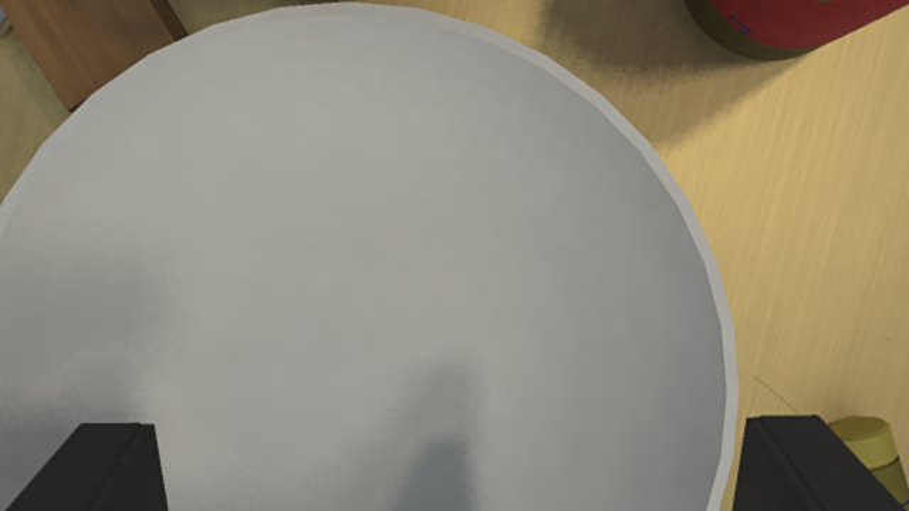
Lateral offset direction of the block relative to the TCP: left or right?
left
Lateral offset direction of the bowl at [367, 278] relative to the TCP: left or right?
left
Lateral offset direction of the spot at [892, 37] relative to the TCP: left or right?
right
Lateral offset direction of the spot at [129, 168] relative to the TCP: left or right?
left
